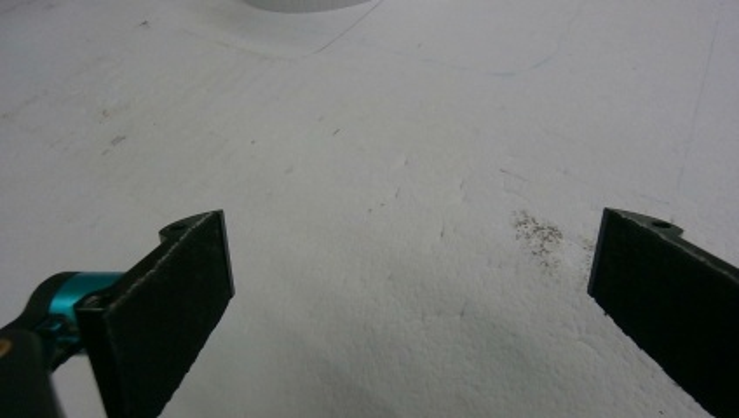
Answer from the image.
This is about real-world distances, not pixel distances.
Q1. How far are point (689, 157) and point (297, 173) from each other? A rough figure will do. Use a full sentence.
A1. Going straight from point (689, 157) to point (297, 173) covers 7 in.

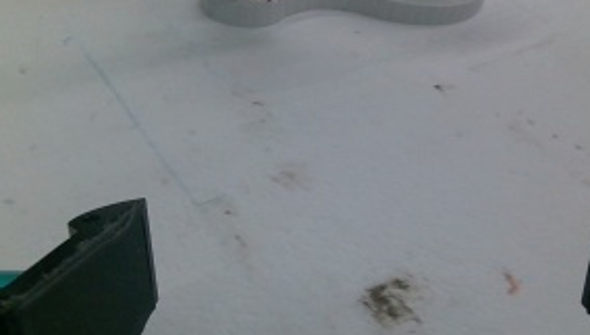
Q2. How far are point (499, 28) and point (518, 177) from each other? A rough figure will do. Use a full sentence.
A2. Going straight from point (499, 28) to point (518, 177) covers 7 in.

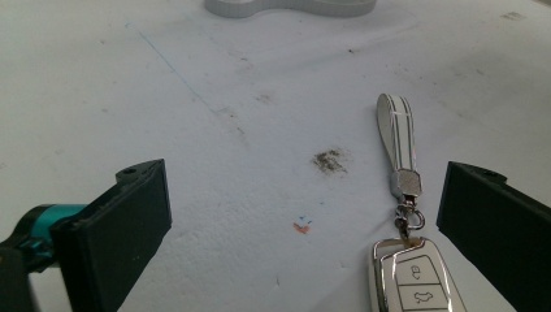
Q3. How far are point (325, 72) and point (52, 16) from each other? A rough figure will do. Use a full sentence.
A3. Going straight from point (325, 72) to point (52, 16) covers 10 in.

